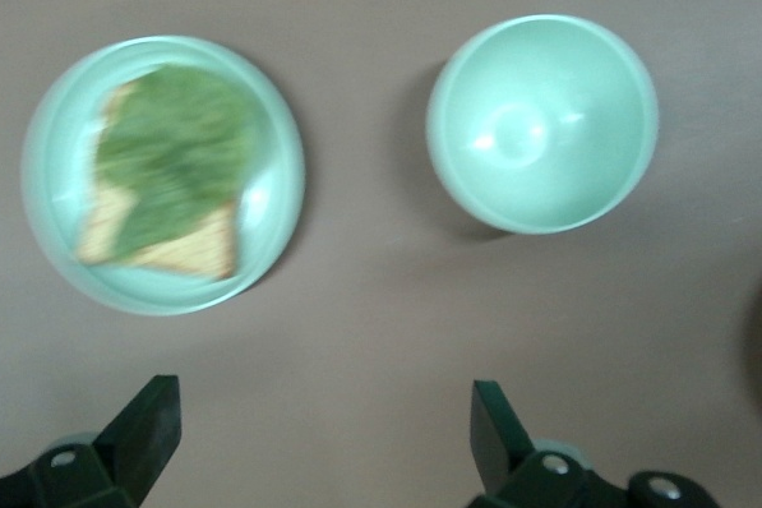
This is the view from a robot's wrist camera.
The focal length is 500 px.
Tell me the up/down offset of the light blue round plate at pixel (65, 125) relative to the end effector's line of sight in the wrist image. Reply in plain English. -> The light blue round plate at pixel (65, 125) is 11.4cm up.
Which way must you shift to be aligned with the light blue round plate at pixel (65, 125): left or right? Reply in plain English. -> Easy: left.
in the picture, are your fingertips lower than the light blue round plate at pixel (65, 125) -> Yes.
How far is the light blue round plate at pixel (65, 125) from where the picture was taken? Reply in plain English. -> 36.4cm, roughly.
